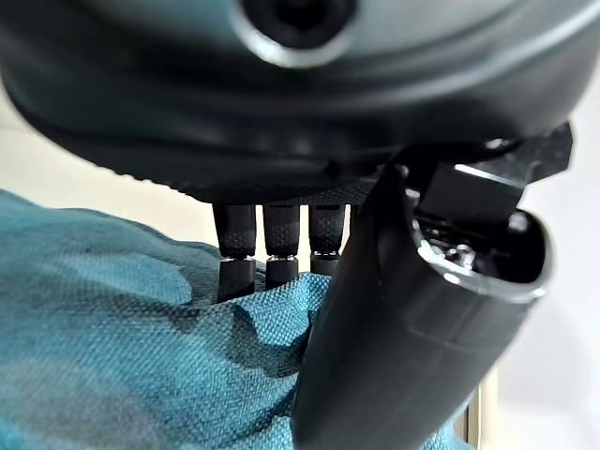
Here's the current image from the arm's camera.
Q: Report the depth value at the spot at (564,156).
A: 6 centimeters
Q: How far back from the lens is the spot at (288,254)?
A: 14 centimeters
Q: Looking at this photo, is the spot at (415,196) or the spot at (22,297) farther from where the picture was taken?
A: the spot at (22,297)
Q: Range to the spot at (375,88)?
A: 5 centimeters
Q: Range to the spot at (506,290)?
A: 5 centimeters
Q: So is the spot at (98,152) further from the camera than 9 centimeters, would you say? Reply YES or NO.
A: NO
